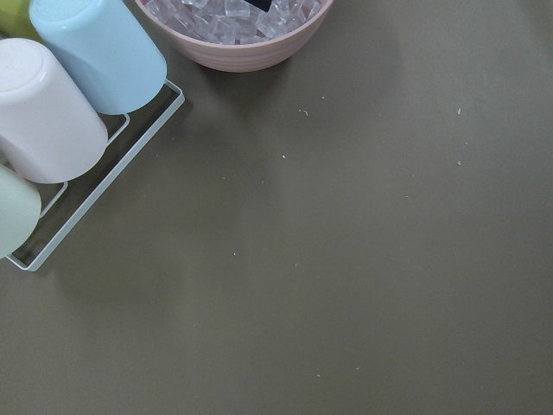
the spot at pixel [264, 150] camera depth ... 0.413 metres
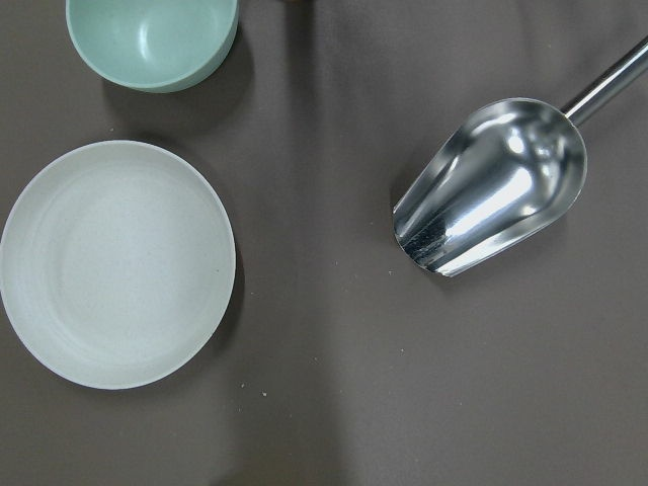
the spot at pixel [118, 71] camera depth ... 0.375 metres
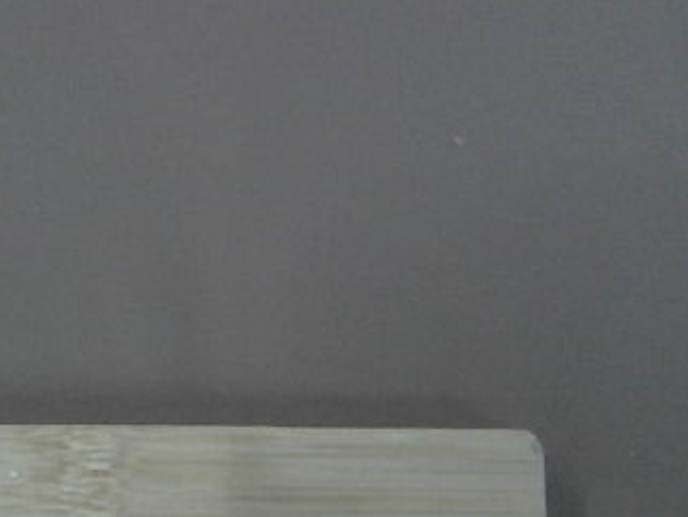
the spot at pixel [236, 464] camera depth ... 0.185 metres
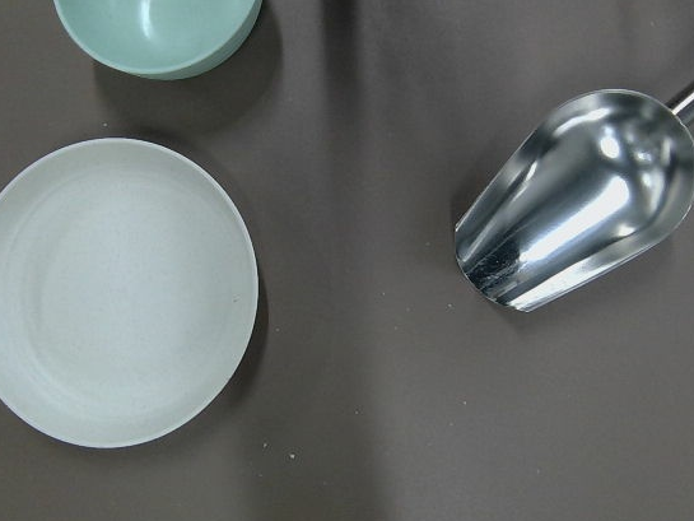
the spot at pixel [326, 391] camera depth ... 0.390 metres
